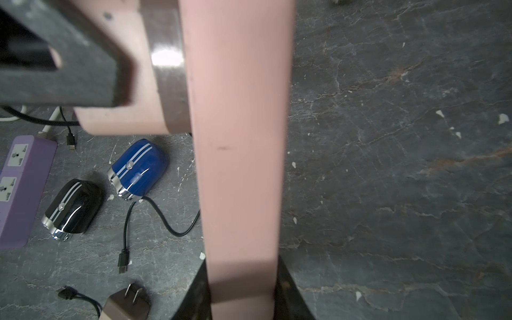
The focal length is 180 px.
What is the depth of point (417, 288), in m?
0.158
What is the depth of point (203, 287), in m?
0.075
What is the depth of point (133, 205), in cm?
24.2
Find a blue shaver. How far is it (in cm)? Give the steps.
Position in the image: (137, 169)
Opposite edges: (122, 155), (152, 185)
Apparent span = sqrt((152 - 122)^2 + (185 - 155)^2) = 42 px
Actual span: about 5.0 cm
Distance from the camera = focal length * actual span / apparent span = 180 * 5.0 / 42 = 21.4 cm
